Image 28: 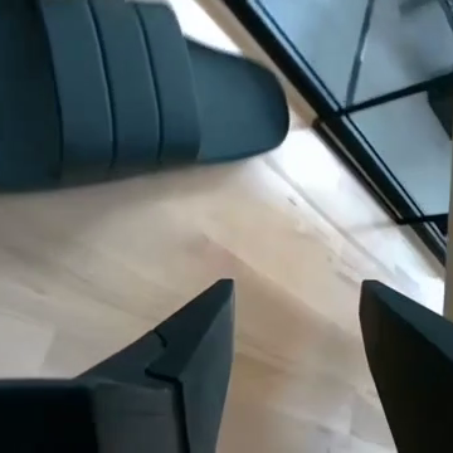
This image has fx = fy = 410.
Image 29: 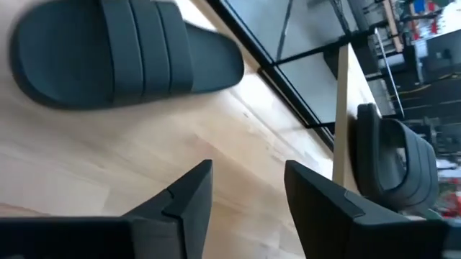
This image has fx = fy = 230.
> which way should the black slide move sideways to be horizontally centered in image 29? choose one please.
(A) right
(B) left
(A) right
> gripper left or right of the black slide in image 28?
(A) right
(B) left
(A) right
